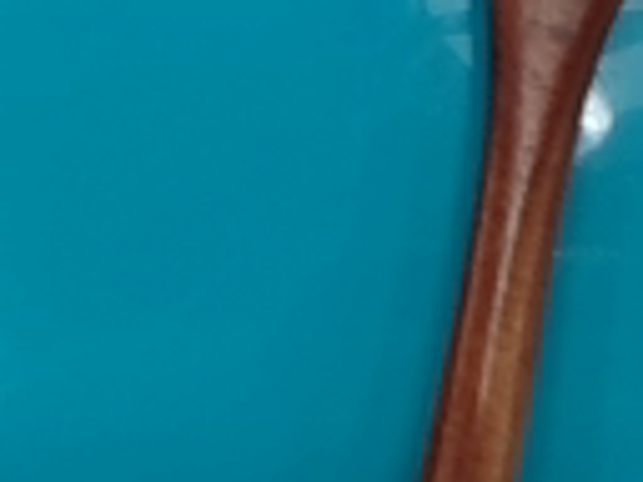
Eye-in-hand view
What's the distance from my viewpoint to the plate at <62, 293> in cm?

15.3

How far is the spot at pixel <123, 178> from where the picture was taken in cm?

15.4

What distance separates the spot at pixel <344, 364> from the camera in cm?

15.3

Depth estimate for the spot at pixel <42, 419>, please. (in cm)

15.2

